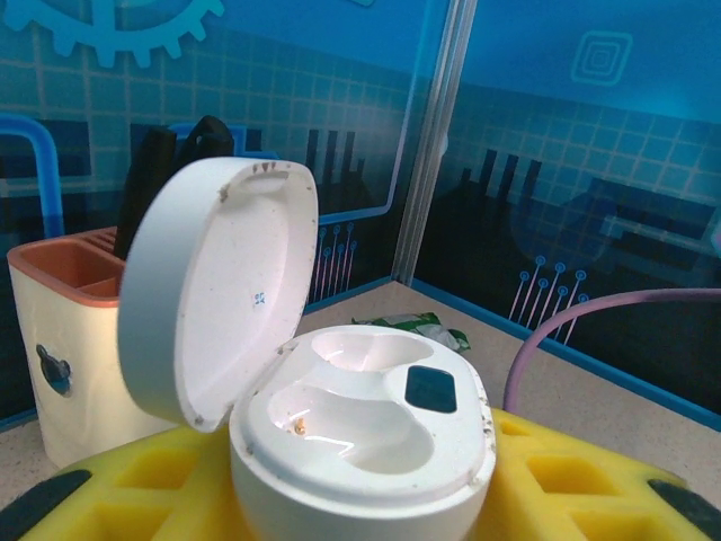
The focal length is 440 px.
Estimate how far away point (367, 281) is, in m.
0.928
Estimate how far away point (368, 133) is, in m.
0.757
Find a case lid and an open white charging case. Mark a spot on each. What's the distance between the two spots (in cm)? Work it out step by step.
Case lid: at (215, 287), depth: about 7.6 cm
Open white charging case: at (361, 441), depth: about 6.1 cm
Gap across the image: about 3.3 cm
Depth gap = 7.6 - 6.1 = 1.5 cm
Straight-line distance = sqrt(gap across the image^2 + depth gap^2) = sqrt(3.3^2 + 1.5^2) = 3.6 cm
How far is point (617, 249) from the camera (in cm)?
72.7
